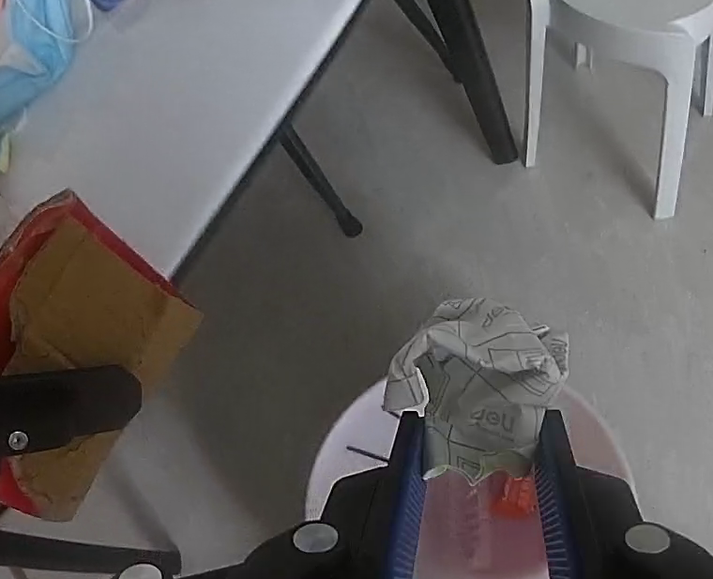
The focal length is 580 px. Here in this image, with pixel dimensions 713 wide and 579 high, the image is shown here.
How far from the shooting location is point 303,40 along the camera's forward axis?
0.31 metres

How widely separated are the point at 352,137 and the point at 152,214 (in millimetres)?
975

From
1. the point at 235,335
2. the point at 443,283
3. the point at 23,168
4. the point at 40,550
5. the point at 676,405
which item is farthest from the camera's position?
the point at 235,335

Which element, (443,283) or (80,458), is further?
(443,283)

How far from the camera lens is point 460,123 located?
3.756ft

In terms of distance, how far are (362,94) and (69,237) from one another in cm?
120.8

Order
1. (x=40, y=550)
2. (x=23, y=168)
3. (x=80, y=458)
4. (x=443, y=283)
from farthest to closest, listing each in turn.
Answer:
(x=443, y=283)
(x=40, y=550)
(x=23, y=168)
(x=80, y=458)

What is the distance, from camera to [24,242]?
129 millimetres

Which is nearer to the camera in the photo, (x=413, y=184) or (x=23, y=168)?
(x=23, y=168)

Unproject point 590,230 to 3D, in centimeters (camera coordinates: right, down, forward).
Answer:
(41.4, -10.7, 97.0)

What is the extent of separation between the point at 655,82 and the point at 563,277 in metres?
0.49

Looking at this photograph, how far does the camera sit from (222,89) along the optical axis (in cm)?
31.3

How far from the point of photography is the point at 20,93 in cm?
38.3

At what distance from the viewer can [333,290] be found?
110.5cm

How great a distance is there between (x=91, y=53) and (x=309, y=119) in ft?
3.03

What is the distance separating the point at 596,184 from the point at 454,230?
281 millimetres

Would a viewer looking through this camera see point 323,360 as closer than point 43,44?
No

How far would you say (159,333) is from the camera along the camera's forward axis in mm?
147

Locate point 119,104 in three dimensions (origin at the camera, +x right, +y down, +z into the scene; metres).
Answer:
(-0.161, -0.118, 0.347)

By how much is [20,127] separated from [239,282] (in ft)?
2.64

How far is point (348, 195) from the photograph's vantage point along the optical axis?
1171mm

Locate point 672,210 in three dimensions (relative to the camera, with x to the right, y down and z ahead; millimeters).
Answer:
(552, -142, 909)

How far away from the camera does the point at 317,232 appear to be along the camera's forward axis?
1.17 meters
